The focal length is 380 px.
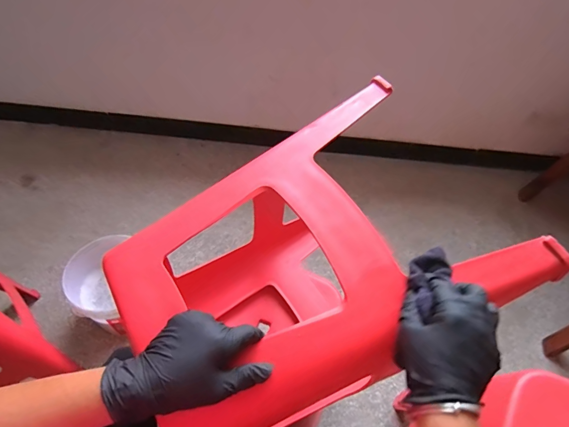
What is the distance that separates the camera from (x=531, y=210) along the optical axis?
152.5 cm

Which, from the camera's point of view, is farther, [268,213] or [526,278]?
[268,213]

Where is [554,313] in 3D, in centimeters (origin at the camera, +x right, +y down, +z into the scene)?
(91.2, 33.8, 124.9)

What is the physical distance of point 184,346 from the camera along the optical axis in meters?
0.348

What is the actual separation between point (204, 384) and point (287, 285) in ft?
1.420

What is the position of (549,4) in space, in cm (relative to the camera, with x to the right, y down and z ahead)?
(88.7, -69.7, 128.6)

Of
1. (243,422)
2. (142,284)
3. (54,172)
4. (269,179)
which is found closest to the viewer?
(243,422)

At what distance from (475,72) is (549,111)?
31.3 centimetres

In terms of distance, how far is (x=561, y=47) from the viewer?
1.336 metres

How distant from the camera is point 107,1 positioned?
1190 millimetres

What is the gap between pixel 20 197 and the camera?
1423mm

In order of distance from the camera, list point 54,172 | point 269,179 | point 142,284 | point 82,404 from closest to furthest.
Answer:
point 82,404 < point 142,284 < point 269,179 < point 54,172

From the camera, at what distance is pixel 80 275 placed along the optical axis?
42.04 inches

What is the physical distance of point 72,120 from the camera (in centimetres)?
161.7

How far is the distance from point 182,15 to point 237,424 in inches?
54.34

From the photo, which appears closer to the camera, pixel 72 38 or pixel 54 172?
pixel 72 38

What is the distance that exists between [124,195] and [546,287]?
1577mm

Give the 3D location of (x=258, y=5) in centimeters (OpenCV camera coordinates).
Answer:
(-9.4, -74.8, 140.1)

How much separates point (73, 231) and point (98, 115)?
54.0cm

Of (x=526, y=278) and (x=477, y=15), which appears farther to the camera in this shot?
(x=477, y=15)

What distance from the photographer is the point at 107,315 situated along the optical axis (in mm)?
960

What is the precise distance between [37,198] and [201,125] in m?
0.707

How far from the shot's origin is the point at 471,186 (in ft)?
5.277
